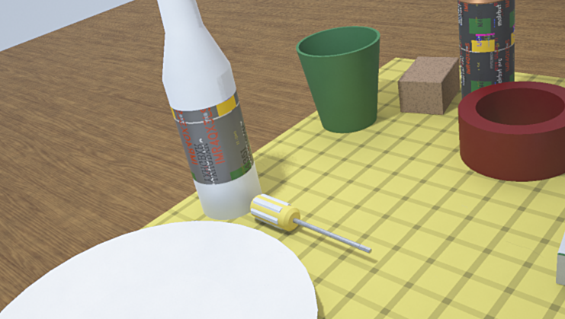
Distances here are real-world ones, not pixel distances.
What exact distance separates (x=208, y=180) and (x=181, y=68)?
0.108 metres

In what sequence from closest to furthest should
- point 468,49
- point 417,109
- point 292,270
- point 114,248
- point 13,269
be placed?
point 292,270 < point 114,248 < point 468,49 < point 417,109 < point 13,269

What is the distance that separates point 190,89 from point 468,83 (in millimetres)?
293

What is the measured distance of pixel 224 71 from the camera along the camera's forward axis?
48.6cm

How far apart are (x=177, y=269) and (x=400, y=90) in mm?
323

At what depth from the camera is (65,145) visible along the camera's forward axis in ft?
8.964

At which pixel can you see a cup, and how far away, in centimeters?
(343, 76), 60.0 centimeters

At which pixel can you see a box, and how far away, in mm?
[429,85], 628 mm

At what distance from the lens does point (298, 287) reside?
1.385ft

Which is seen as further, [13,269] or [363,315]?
[13,269]

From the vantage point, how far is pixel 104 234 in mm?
2005

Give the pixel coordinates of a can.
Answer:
[486, 36]

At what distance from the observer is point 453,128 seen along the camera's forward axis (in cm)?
61.0

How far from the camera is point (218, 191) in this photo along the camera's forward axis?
0.527 metres

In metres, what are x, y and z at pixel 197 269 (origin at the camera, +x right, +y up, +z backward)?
(-0.070, -0.090, -0.479)

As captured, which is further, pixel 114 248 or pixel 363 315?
pixel 114 248

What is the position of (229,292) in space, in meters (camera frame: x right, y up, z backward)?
(-0.041, -0.103, -0.449)

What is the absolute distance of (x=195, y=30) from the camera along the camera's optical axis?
0.470 meters

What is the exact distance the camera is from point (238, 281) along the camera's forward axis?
1.489 ft

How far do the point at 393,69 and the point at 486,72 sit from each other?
21.1 cm
